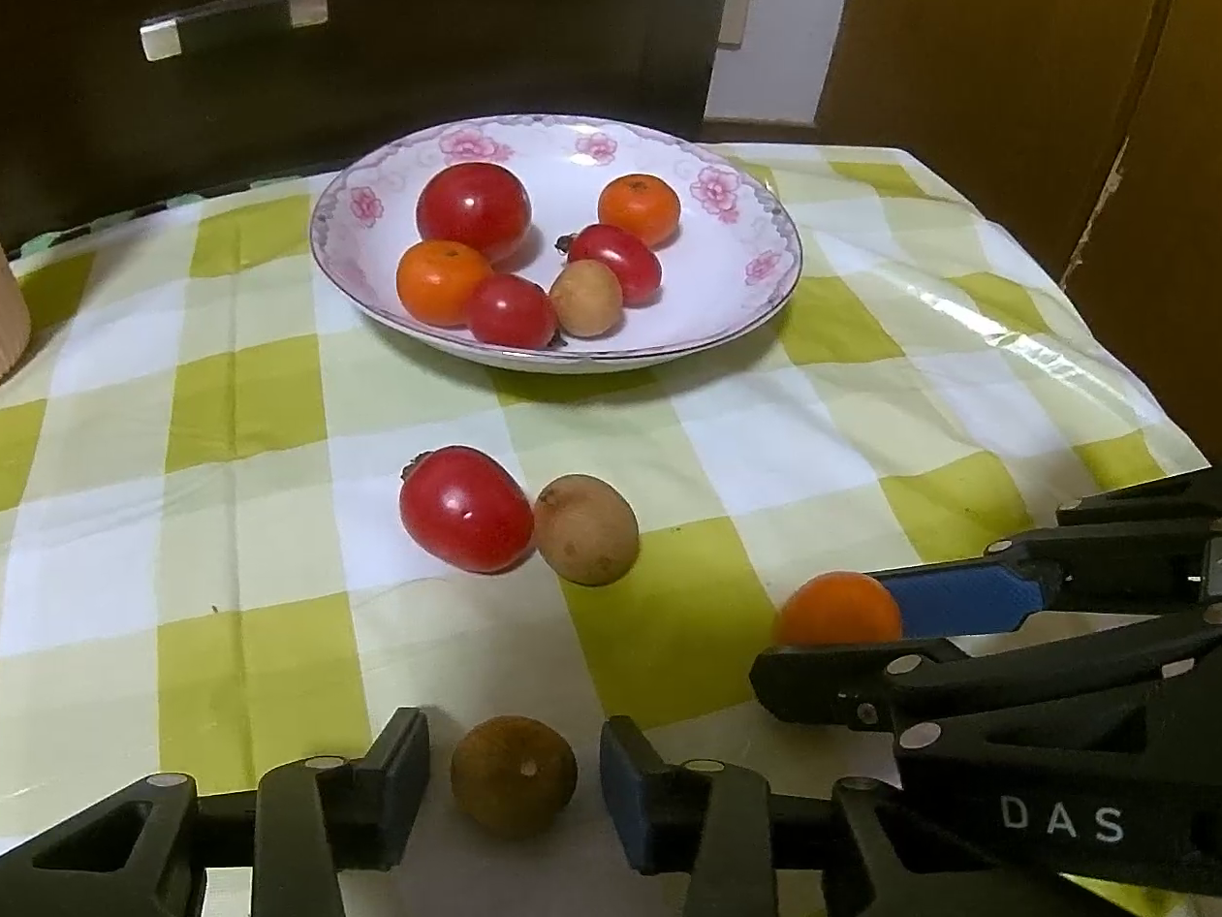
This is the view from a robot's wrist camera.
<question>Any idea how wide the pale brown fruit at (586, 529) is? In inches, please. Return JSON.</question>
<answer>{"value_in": 1.1}</answer>
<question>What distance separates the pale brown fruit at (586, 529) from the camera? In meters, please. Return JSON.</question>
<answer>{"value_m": 0.182}</answer>
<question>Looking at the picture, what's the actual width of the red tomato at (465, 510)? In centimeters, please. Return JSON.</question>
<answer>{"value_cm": 3.8}</answer>
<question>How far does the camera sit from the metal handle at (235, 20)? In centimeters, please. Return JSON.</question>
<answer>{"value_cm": 25.1}</answer>
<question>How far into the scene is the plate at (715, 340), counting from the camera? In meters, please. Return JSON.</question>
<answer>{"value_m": 0.204}</answer>
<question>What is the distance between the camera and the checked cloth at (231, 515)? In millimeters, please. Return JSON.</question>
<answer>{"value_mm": 207}</answer>
